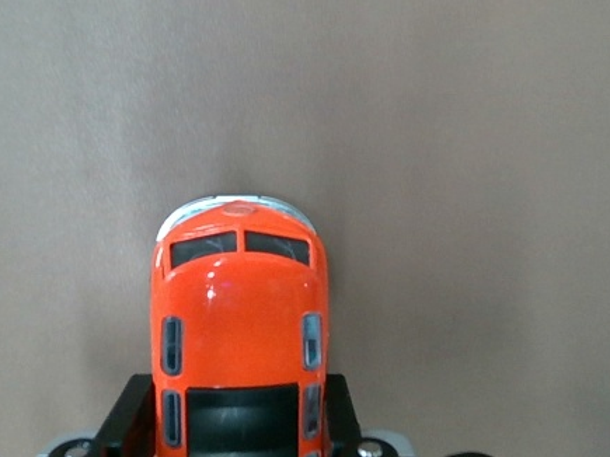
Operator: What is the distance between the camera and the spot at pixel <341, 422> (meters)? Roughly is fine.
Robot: 0.13
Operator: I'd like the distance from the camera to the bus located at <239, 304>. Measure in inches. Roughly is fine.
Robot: 5
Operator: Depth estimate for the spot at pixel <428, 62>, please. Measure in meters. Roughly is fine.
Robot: 0.18
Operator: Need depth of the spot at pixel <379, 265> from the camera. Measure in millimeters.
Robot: 188
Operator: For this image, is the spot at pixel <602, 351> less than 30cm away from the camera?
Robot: Yes
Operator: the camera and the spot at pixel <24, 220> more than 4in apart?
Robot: Yes
